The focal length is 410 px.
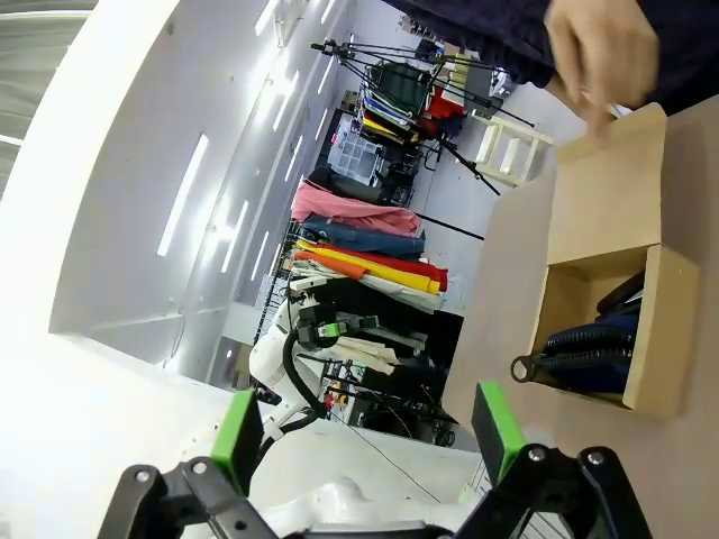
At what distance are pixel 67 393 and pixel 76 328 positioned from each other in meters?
0.691

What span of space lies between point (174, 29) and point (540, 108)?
273.0 cm

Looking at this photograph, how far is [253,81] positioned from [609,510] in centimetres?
454.3

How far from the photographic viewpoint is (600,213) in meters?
0.477

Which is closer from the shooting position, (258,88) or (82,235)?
(82,235)

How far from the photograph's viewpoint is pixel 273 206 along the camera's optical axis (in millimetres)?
6037

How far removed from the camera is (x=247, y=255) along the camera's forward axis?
5.915m

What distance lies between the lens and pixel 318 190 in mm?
2175

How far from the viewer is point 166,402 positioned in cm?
162.5

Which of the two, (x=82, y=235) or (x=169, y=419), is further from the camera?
(x=82, y=235)

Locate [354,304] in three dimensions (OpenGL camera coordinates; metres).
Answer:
(-0.027, -0.137, -2.013)

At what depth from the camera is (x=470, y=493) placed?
3.100 feet

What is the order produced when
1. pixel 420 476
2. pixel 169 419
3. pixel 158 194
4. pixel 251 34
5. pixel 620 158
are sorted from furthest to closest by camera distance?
pixel 251 34
pixel 158 194
pixel 420 476
pixel 169 419
pixel 620 158

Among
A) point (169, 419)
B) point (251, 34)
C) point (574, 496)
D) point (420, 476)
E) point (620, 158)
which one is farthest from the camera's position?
point (251, 34)

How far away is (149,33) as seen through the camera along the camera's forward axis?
1.836 metres

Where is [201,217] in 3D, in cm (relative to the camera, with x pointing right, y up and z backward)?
(-160.6, 60.9, -389.6)

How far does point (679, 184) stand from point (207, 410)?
5.965 ft

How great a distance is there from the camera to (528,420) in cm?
63.6

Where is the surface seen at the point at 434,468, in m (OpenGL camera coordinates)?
(0.382, -0.986, -1.916)

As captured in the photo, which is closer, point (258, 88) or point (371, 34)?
point (258, 88)

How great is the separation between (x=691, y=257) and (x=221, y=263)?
508.3 centimetres

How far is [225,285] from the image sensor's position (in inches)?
214.90

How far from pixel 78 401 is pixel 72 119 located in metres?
1.474
